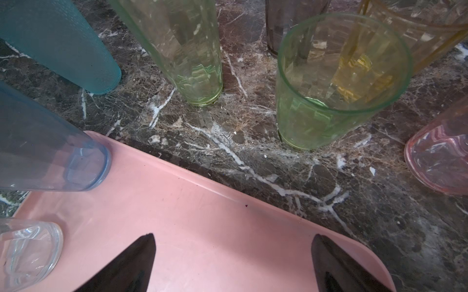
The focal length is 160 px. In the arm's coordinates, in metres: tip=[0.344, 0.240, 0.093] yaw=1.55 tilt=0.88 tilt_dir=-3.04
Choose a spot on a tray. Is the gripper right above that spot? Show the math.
Tray: pixel (231, 243)
Going straight down, the gripper lands at: (241, 236)
Offset right in the image ≈ -0.010 m
Offset up in the image ≈ -0.006 m
Image right, in the arm's axes = (cos(yaw), sin(yaw)) = (cos(1.55), sin(1.55)) = (0.021, 1.000)
Image up, in the arm's axes = (-sin(yaw), cos(yaw)) = (-1.000, 0.021)
Move = offset right × image right + offset up × image up = -0.010 × (0.021, 1.000) + (-0.006) × (-1.000, 0.021) = (0.006, -0.010) m
Target = tip + move = (0.344, 0.240) + (0.006, -0.010) = (0.350, 0.230) m
Length of the move = √(0.006² + (-0.010)²) = 0.012 m
Lined up (within 0.02 m)? 0.012 < 0.02, so yes
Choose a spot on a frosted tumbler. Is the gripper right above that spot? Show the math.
Frosted tumbler: pixel (51, 157)
Going straight down, the gripper lands at: (241, 236)
Offset right in the image ≈ -0.162 m
Offset up in the image ≈ 0.063 m
Image right, in the arm's axes = (cos(yaw), sin(yaw)) = (cos(1.55), sin(1.55)) = (0.021, 1.000)
Image up, in the arm's axes = (-sin(yaw), cos(yaw)) = (-1.000, 0.021)
Move = offset right × image right + offset up × image up = -0.162 × (0.021, 1.000) + 0.063 × (-1.000, 0.021) = (-0.066, -0.161) m
Target = tip + move = (0.344, 0.240) + (-0.066, -0.161) = (0.278, 0.079) m
Length of the move = √((-0.066)² + (-0.161)²) = 0.174 m
Lined up (within 0.02 m)? 0.174 ≥ 0.02, so no
